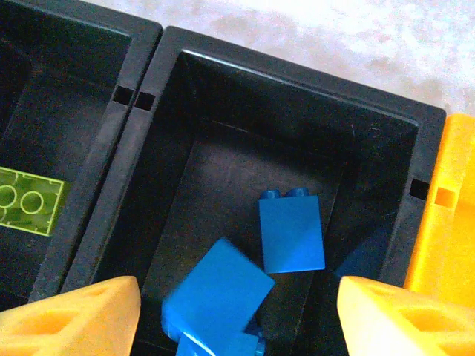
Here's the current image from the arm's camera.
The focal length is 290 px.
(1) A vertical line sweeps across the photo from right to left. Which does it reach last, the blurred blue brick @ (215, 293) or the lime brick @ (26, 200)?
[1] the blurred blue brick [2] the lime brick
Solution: 2
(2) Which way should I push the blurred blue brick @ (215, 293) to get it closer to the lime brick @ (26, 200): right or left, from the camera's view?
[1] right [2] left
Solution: 2
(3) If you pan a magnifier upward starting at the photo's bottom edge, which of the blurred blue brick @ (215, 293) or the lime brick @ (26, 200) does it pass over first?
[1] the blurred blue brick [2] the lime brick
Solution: 1
